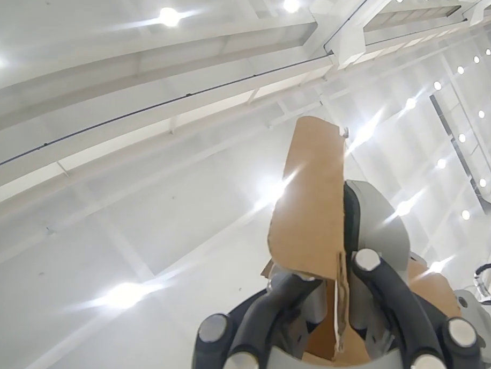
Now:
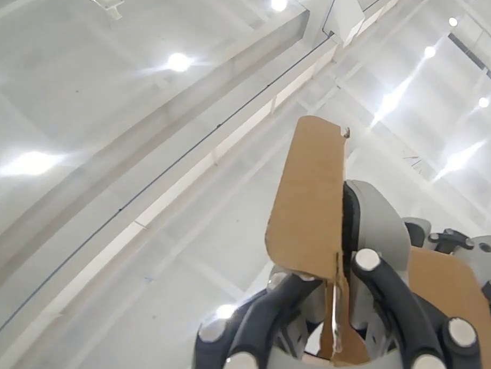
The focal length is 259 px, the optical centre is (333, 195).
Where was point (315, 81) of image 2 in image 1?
[301, 90]
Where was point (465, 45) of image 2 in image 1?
[441, 110]
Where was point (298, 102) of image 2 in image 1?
[278, 102]
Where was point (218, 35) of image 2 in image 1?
[221, 8]
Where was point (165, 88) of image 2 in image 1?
[146, 37]
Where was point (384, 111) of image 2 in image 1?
[356, 141]
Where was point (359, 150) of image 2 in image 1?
hidden
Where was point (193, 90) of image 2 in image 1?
[176, 51]
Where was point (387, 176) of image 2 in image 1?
hidden
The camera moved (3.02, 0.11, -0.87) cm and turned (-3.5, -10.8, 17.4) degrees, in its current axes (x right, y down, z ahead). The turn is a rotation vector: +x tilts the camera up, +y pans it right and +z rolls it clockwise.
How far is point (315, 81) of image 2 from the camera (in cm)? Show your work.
Same point in image 1: (301, 90)
Lens distortion: small
Corrected for the turn = (301, 90) rotated by (3.5, 10.8, -17.4) degrees = (316, 81)
Parallax in x = 316 - 315 = 1 px, too small to triangulate
Depth by eye ≈ 475.3 cm
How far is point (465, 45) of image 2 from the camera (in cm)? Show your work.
Same point in image 1: (441, 110)
Lens distortion: small
Corrected for the turn = (441, 110) rotated by (3.5, 10.8, -17.4) degrees = (469, 43)
Parallax in x = 469 - 465 = 4 px, too small to triangulate
Depth by eye ≈ 555.9 cm
